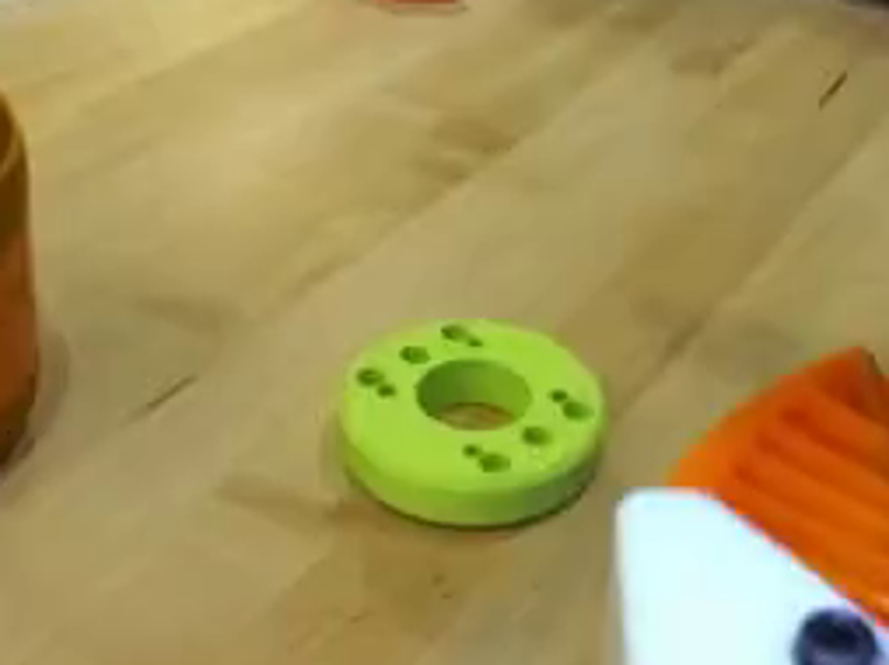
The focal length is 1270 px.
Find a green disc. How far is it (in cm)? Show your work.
Position in the image: (470, 397)
Edges: (341, 421), (603, 421)
Apparent span = 603 - 341 = 262 px
True span: about 8.4 cm
Depth = focal length * true span / apparent span = 1270 * 8.4 / 262 = 40.7 cm
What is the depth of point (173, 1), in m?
0.721
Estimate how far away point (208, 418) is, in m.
0.433
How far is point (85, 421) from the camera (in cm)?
42.9
